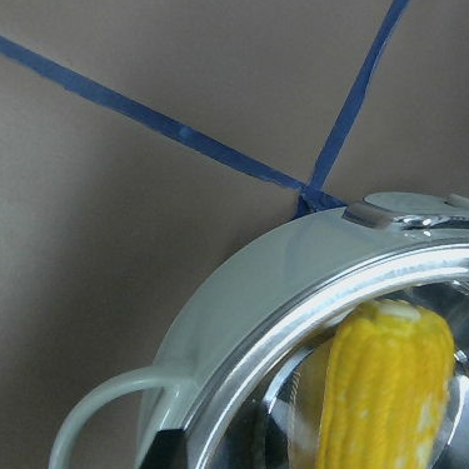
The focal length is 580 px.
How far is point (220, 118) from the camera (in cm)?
31.9
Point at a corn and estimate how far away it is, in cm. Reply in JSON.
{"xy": [390, 355], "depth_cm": 24.3}
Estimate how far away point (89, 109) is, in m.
0.30
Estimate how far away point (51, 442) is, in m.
0.32
